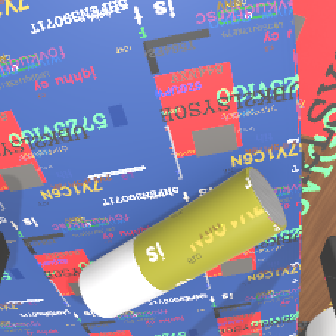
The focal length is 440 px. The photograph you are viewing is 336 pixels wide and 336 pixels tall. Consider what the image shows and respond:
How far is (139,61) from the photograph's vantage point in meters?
0.11

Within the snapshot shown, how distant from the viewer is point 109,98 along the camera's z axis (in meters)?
0.11

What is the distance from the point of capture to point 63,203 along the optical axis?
0.14 m

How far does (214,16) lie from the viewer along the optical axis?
0.10m

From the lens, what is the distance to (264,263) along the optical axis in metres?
0.16

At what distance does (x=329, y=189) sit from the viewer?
179 millimetres

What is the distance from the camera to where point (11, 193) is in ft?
0.44

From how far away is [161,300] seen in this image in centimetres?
17.3

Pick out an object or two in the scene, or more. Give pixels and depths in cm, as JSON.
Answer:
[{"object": "book", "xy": [56, 108], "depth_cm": 11.4}, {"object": "battery", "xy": [184, 245], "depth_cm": 12.3}]
